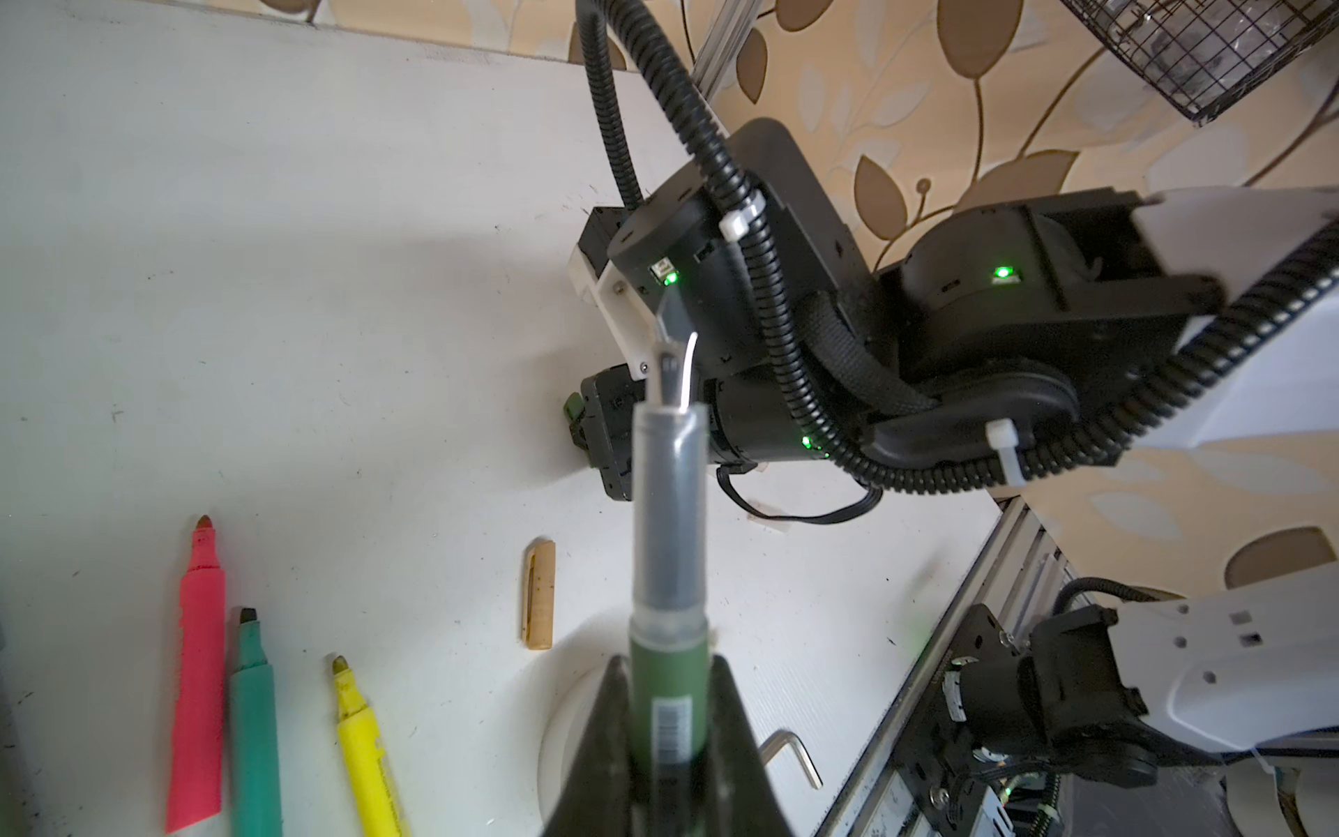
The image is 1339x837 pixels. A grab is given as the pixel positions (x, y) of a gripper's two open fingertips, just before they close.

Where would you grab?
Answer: [[506, 594], [569, 594]]

